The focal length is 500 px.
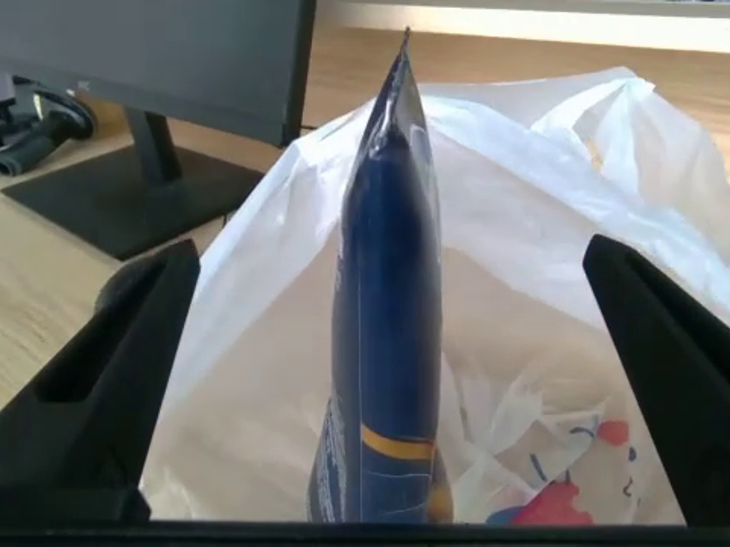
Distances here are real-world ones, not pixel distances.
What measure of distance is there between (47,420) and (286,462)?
0.182 meters

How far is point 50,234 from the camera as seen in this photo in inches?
15.68

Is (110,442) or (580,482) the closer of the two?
(110,442)

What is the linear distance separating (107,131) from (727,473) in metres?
0.668

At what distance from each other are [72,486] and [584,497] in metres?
0.208

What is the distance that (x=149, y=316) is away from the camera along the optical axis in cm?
8.9

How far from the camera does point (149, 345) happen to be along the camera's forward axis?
8.9cm

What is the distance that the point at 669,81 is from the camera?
14.33 inches

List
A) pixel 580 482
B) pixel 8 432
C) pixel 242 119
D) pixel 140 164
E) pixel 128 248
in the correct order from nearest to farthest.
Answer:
pixel 8 432 < pixel 580 482 < pixel 242 119 < pixel 128 248 < pixel 140 164

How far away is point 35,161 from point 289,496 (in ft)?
1.626

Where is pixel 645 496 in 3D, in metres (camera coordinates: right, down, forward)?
(0.116, 0.092, 0.206)

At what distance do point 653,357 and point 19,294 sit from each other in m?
0.376

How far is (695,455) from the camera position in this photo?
8.2 cm

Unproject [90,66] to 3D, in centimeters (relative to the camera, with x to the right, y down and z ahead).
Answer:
(-19.2, -14.5, 34.3)

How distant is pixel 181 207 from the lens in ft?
1.351

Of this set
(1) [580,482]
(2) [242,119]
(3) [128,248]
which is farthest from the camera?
(3) [128,248]

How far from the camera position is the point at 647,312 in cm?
9.6

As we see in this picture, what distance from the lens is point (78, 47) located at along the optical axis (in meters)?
0.346

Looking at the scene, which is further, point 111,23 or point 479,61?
point 479,61

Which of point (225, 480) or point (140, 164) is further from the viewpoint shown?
point (140, 164)

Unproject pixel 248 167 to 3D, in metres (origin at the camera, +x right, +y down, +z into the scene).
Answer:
(-0.114, -0.103, 0.484)

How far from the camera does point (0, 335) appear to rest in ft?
0.984

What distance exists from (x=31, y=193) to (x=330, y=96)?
29.8cm
